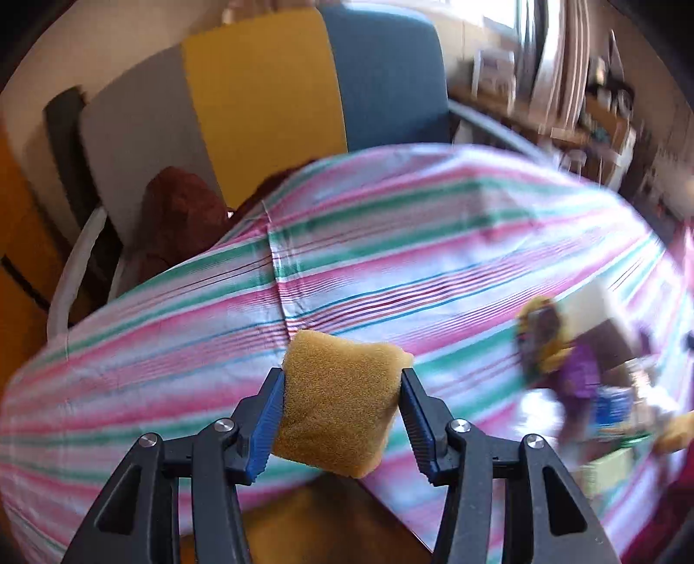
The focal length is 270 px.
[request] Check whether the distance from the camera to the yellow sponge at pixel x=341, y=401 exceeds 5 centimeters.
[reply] Yes
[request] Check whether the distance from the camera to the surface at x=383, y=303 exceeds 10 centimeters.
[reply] Yes
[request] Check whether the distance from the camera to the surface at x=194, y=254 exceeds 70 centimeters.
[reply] No
